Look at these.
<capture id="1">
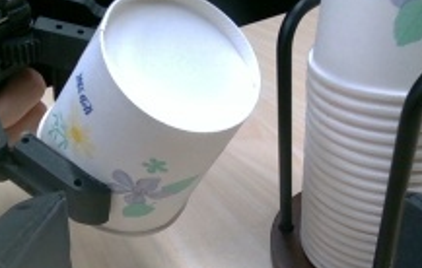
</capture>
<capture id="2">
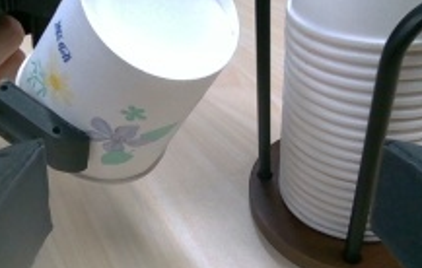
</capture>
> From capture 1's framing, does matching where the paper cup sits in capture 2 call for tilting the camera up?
no
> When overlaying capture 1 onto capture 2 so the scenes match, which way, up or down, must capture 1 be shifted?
up
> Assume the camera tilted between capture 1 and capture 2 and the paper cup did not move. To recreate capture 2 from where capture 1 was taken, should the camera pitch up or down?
down
